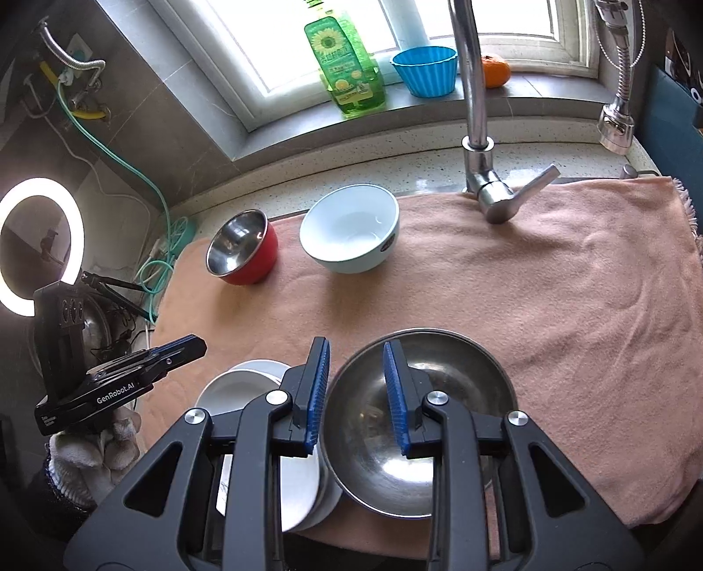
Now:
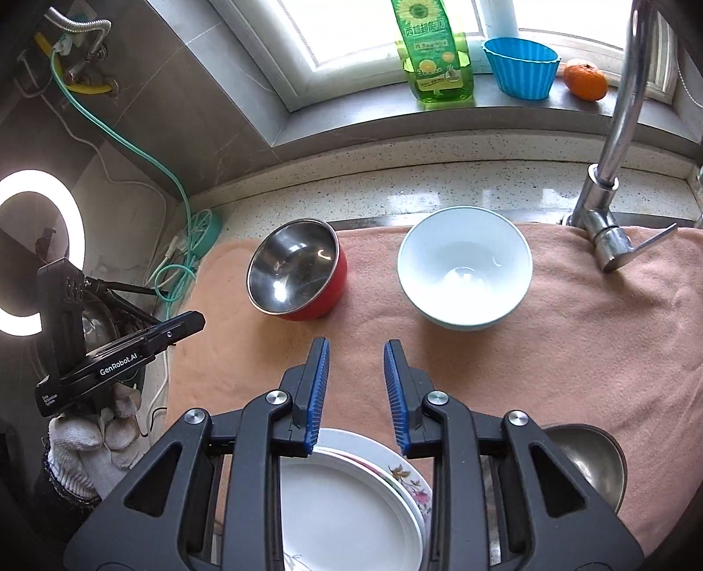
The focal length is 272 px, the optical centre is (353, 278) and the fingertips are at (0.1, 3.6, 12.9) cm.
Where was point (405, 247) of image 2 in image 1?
[307, 220]
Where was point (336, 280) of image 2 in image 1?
[266, 249]
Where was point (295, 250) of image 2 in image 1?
[243, 235]
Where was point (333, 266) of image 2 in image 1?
[261, 238]
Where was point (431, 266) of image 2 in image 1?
[331, 233]
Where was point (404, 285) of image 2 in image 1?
[304, 247]
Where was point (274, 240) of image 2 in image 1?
[228, 229]
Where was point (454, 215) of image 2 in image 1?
[346, 192]
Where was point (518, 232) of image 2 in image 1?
[393, 197]
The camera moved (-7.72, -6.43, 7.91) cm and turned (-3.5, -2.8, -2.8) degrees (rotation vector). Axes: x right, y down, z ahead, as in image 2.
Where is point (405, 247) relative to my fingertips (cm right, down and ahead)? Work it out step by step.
Same point in image 1: (307, 220)
Lens distortion: small
Without the rotation = (307, 220) rotated by (3.5, 2.8, 2.8) degrees = (323, 201)
Shift in x = 323 - 405 = -82 px
Pixels from centre = 323 - 353 = -30 px
Depth = (focal length * move right - pixels from centre * move ahead) / shift = (272 * (-7.72) - (-30) * 7.91) / (-82) = (-2099.84 - (-237.3)) / (-82) = -1862.54 / (-82) = 22.7 cm
Right of the camera = (x - centre x) * depth / focal length = (405 - 353) * 22.7 / 272 = 4.3 cm
Down from the camera = (y - centre y) * depth / focal length = (247 - 278) * 22.7 / 272 = -2.6 cm
From the fingertips = (right, down, depth) - fingertips = (4.3, -2.6, 22.7) - (0.1, 3.6, 12.9) = (4.2, -6.2, 9.8) cm
Between the fingers? no
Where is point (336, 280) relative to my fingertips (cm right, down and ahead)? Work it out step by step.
Same point in image 1: (266, 249)
Lens distortion: too large to triangulate
Depth ≈ 25.2 cm
Right of the camera = (x - centre x) * depth / focal length = (336 - 353) * 25.2 / 272 = -1.6 cm
Down from the camera = (y - centre y) * depth / focal length = (280 - 278) * 25.2 / 272 = 0.2 cm
From the fingertips = (right, down, depth) - fingertips = (-1.6, 0.2, 25.2) - (0.1, 3.6, 12.9) = (-1.7, -3.4, 12.3) cm
Between the fingers? no
